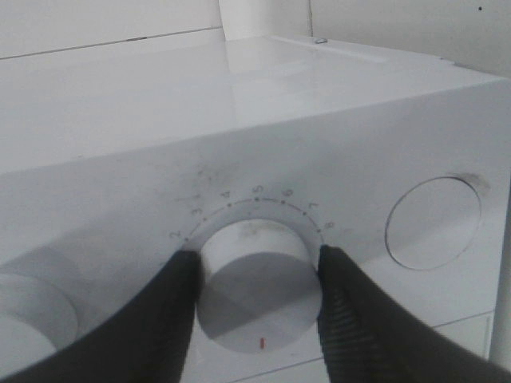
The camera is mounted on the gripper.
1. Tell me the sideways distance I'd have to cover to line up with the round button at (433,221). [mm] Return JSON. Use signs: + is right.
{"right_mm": 60}
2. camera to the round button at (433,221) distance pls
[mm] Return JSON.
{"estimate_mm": 135}
